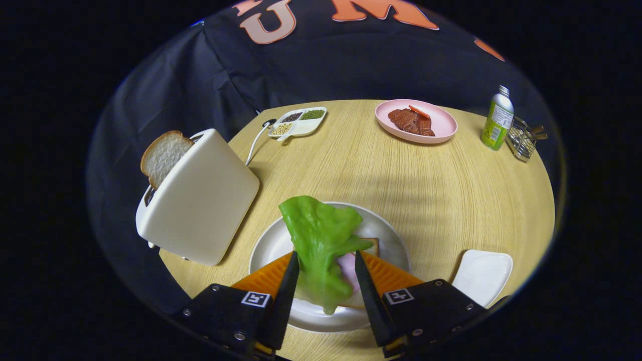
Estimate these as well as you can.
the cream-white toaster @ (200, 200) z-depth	19 centimeters.
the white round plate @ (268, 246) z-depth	21 centimeters.
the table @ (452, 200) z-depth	20 centimeters.
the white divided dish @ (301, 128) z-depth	41 centimeters.
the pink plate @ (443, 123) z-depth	30 centimeters.
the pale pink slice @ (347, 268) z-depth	13 centimeters.
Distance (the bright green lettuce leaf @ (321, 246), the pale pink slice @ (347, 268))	4 centimeters.
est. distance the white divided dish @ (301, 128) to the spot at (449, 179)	37 centimeters.
